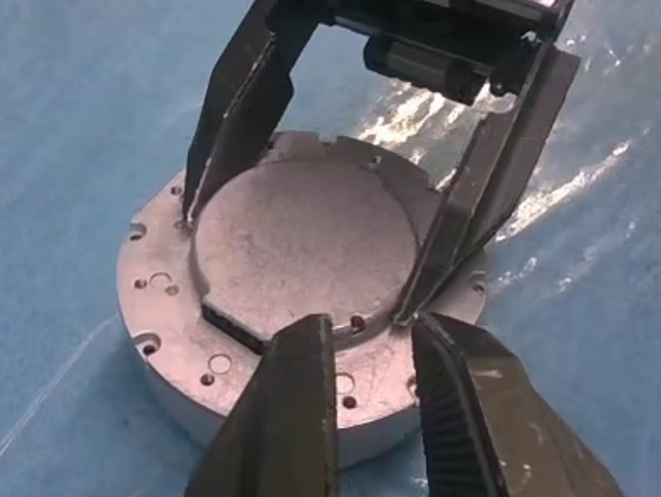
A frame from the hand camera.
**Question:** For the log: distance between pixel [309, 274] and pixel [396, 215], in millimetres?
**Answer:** Just about 29 millimetres.

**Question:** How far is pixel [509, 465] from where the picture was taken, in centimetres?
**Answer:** Estimated at 6.6 centimetres.

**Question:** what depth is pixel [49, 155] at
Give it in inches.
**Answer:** About 9.6 inches.

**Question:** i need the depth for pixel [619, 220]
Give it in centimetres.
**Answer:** 23.9 centimetres, roughly.

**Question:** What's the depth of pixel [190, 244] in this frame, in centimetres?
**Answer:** 16.9 centimetres, roughly.

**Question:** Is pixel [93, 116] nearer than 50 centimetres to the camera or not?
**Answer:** yes

